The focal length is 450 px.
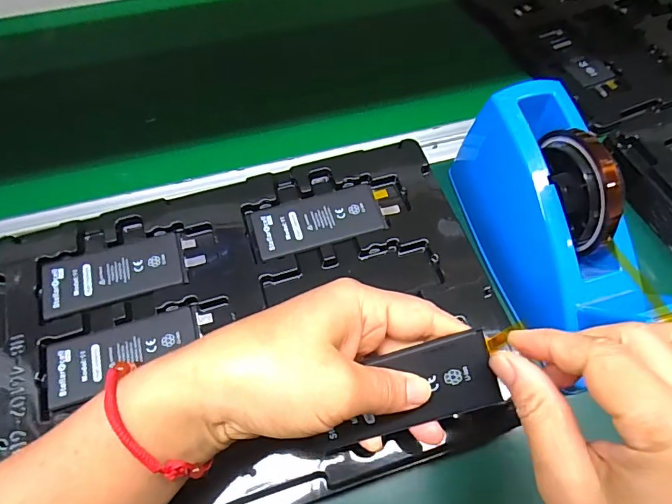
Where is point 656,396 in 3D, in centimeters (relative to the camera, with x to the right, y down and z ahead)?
(11.4, 5.2, 16.0)

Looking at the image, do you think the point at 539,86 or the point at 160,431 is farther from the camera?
the point at 539,86

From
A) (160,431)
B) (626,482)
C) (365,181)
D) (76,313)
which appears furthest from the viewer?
(365,181)

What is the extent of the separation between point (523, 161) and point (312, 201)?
157mm

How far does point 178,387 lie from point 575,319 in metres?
0.260

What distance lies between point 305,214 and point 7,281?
0.214 metres

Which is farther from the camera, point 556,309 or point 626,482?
point 556,309

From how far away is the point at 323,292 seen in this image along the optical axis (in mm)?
202

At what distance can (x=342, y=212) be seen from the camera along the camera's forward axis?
345mm

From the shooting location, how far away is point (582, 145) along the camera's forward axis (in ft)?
0.955

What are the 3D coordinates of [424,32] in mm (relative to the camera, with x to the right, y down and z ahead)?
(105, -261, 535)

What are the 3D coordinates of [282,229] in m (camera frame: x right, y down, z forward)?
(-0.040, -0.017, 0.338)

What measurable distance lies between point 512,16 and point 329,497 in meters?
0.532

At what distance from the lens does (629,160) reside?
15.60 inches

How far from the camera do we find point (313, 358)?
0.595 ft

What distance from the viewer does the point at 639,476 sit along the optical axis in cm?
15.5

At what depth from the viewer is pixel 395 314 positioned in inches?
8.24

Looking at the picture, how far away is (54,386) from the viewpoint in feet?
0.937

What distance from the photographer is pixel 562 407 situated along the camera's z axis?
189 millimetres

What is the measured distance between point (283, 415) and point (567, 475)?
0.370 ft

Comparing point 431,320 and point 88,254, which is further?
point 88,254

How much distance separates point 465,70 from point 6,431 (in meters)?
0.546

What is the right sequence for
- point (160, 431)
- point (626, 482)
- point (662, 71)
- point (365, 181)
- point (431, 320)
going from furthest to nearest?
point (662, 71) → point (365, 181) → point (431, 320) → point (160, 431) → point (626, 482)
